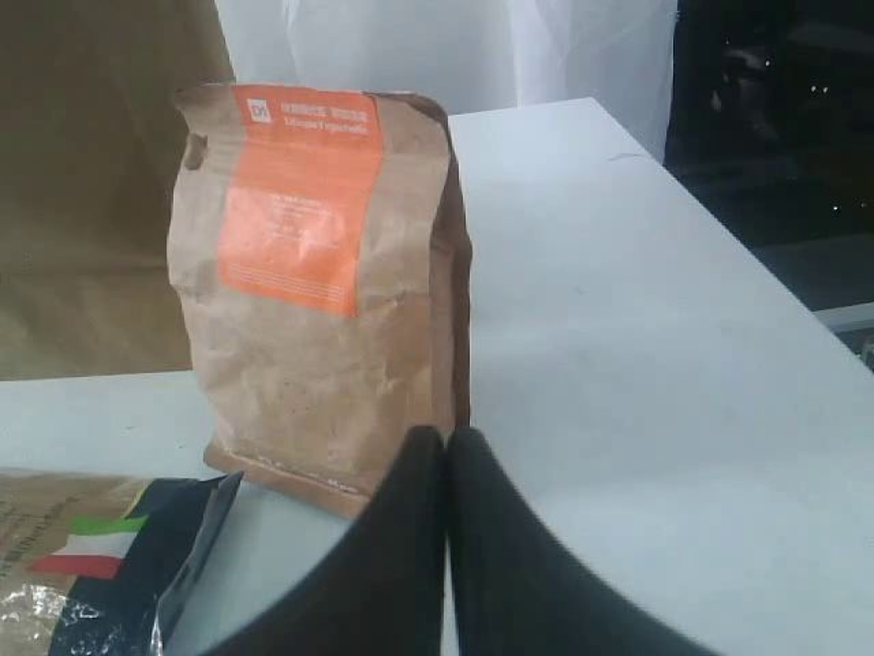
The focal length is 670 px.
Reading the picture as a north-up map, is the long dark-blue spaghetti packet at pixel (104,554) further north than the brown pouch at pixel (320,245)?
(a) yes
(b) no
Answer: (b)
Moving from the brown pouch at pixel (320,245) to the long dark-blue spaghetti packet at pixel (104,554), does the horizontal pixel coordinate increase?
(a) no
(b) yes
Answer: (a)
Reading the objects left to right like words in a sentence, does the brown pouch at pixel (320,245) come before or after the long dark-blue spaghetti packet at pixel (104,554)?
(a) before
(b) after
Answer: (b)
